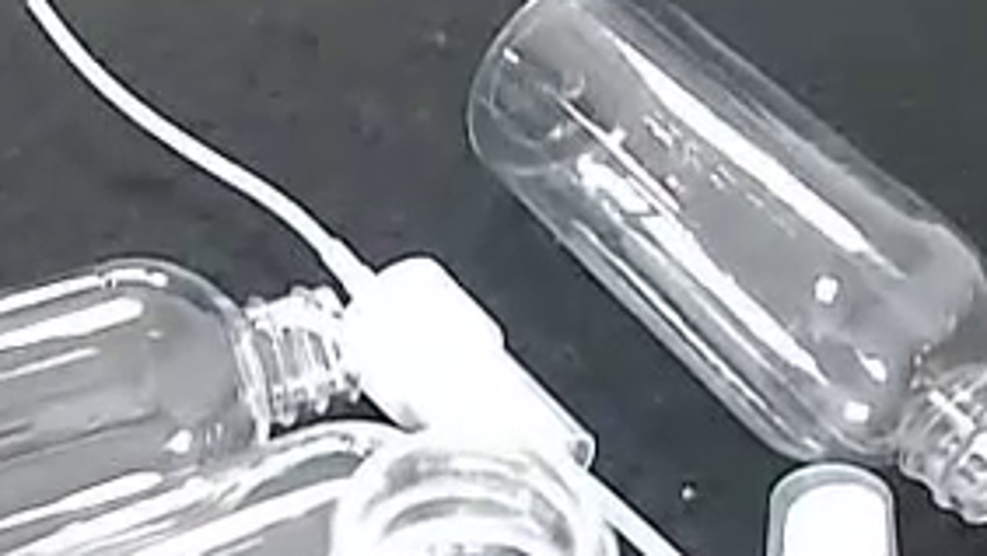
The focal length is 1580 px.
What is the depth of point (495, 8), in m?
0.30
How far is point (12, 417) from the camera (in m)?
0.22
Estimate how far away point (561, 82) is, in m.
0.26
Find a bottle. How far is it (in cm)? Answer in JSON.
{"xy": [803, 281], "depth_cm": 22.9}
